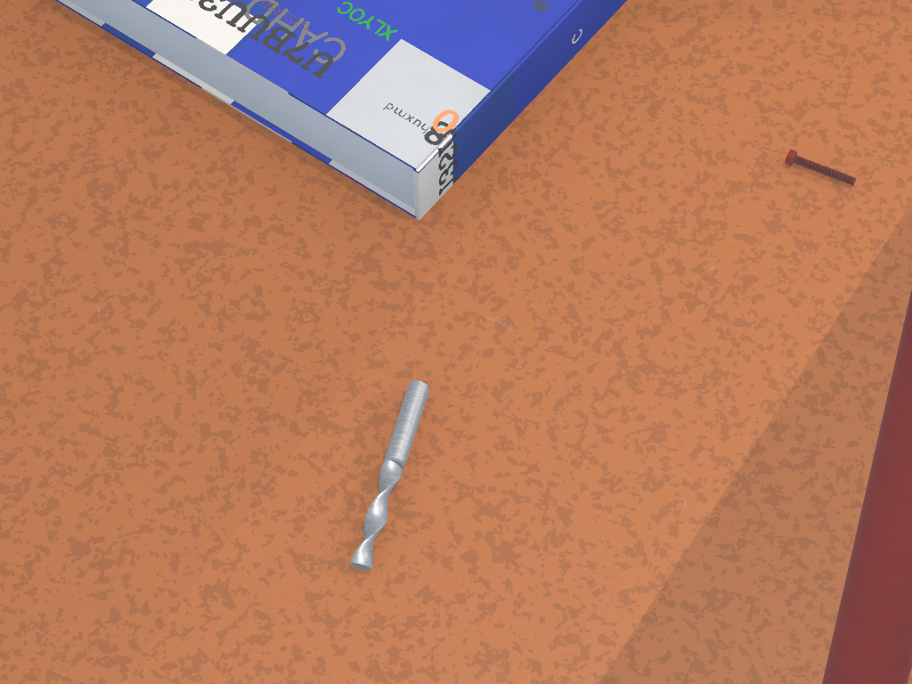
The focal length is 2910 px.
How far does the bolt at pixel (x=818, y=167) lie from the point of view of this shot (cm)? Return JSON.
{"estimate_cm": 91.5}
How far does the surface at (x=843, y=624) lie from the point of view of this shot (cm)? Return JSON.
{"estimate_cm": 61.0}
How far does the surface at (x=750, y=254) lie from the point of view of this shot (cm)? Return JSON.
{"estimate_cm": 90.0}
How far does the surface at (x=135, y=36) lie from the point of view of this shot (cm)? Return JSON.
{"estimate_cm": 94.4}
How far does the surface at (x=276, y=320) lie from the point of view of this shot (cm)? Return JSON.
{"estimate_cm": 88.5}
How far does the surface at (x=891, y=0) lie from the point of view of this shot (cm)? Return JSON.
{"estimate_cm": 95.8}
